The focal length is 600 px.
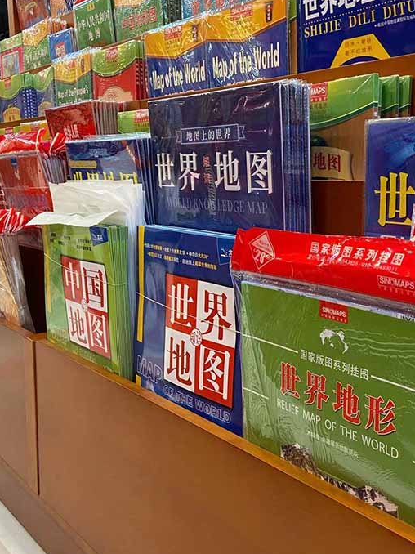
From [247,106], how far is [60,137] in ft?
2.30

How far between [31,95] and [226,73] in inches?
43.2

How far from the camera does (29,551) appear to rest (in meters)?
1.40

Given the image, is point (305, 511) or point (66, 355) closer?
point (305, 511)

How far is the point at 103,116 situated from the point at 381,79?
720mm

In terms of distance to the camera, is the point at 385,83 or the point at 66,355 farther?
the point at 66,355

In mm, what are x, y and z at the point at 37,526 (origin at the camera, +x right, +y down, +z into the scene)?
(-394, 582, 1417)

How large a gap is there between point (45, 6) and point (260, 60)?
1369mm

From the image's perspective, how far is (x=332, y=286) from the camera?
66cm

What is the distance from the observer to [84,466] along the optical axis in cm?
115

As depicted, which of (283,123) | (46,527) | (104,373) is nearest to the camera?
(283,123)

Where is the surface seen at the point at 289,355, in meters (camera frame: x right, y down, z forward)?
(0.10, 0.09, 0.72)

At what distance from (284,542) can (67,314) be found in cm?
64

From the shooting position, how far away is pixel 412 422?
1.94 feet

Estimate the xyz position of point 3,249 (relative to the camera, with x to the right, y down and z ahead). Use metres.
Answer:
(-0.46, -0.06, 1.36)

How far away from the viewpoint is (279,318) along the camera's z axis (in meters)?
0.72

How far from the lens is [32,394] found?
1299 millimetres

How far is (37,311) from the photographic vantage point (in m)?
1.45

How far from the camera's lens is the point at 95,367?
1.10 m

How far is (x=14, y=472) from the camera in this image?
145 centimetres

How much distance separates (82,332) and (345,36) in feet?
2.26

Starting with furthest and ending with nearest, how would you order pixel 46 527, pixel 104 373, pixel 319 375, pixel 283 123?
pixel 46 527
pixel 104 373
pixel 283 123
pixel 319 375

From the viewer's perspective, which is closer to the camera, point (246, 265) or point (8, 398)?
point (246, 265)
